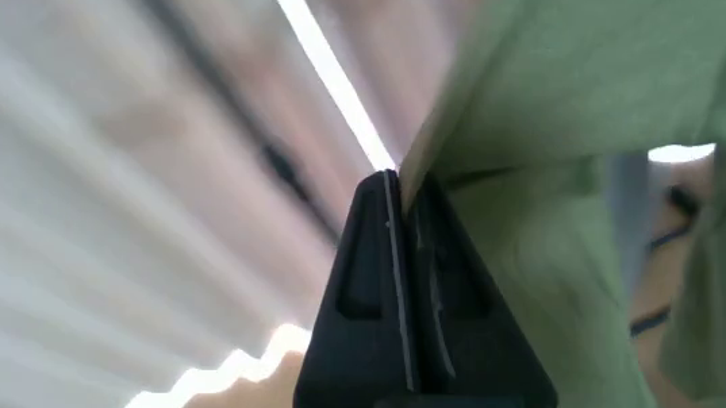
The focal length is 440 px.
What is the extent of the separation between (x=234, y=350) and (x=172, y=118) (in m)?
0.747

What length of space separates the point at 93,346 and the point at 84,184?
471 mm

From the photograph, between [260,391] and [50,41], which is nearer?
[50,41]

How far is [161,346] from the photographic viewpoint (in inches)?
42.62

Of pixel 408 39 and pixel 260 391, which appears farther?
pixel 260 391

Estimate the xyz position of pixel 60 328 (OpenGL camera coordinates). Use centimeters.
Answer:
(-64.7, -26.7, -92.6)

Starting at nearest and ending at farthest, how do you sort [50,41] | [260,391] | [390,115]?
[50,41] < [390,115] < [260,391]

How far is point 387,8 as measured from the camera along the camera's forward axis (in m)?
0.670

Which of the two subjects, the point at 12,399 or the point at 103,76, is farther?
the point at 12,399

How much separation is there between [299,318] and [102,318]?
1.567 ft

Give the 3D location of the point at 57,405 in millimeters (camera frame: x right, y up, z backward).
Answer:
(-773, -512, -1095)

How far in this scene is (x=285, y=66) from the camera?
67.8 centimetres

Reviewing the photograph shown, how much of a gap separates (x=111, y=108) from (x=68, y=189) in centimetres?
17.8

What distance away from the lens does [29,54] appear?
1.908 feet

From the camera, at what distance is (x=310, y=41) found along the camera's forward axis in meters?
0.670

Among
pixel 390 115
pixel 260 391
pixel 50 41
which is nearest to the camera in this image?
pixel 50 41

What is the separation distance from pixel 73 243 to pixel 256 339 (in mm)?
558

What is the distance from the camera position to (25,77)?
60.0 cm

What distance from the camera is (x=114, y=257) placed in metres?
0.855

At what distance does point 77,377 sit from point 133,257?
43.3 cm

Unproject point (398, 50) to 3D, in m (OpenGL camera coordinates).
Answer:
(0.057, 0.253, -0.723)

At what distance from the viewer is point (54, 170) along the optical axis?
27.64 inches

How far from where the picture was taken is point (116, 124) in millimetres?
684
